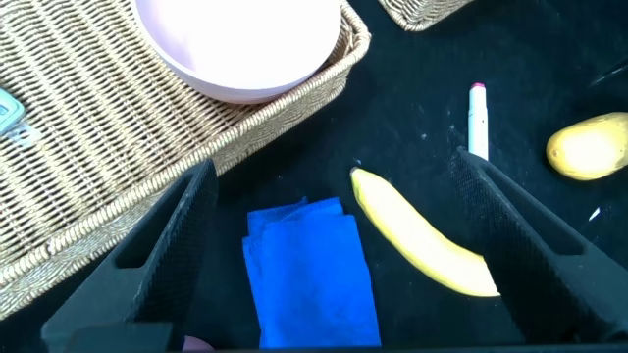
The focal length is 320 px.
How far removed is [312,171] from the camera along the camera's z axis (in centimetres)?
29.1

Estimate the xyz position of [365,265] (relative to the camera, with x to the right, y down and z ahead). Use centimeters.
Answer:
(4.6, 7.2, 25.3)

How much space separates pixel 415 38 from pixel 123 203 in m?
0.330

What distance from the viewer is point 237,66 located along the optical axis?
0.280 meters

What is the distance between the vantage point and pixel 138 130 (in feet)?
0.864

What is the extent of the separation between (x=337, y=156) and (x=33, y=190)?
0.803 feet

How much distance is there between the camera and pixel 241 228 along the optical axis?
0.875 feet

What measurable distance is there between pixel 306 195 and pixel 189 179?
0.185 meters

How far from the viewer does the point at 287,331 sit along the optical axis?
21.9 centimetres

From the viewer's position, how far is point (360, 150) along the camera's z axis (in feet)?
0.998

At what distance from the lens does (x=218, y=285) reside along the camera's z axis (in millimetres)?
252

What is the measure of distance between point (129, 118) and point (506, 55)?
40.9cm

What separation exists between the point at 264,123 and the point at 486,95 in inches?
10.31

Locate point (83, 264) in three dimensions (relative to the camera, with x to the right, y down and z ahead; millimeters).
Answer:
(-169, 67, 237)

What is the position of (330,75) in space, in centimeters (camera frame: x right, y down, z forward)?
(1.7, -7.6, 24.3)

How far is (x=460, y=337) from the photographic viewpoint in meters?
0.274

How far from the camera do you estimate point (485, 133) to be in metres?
0.323

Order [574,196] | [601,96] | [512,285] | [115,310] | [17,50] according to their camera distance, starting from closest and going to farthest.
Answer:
1. [115,310]
2. [512,285]
3. [17,50]
4. [574,196]
5. [601,96]

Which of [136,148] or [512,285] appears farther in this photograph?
[136,148]

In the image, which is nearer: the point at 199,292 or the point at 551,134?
the point at 199,292

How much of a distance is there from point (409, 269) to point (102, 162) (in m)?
0.274

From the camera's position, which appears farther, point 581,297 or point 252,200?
point 252,200

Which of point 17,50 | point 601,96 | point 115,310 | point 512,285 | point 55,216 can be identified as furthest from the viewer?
point 601,96
